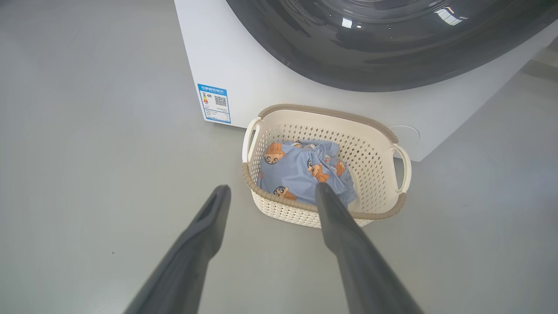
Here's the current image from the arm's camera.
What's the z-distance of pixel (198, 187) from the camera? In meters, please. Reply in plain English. The camera is 0.469m from pixel (198, 187).
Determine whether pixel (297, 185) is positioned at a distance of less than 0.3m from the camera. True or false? False
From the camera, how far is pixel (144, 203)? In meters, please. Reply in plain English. That's 0.441m.
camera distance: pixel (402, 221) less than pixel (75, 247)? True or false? False
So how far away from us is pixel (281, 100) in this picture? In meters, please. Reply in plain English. It's roughly 0.456m from the lens.
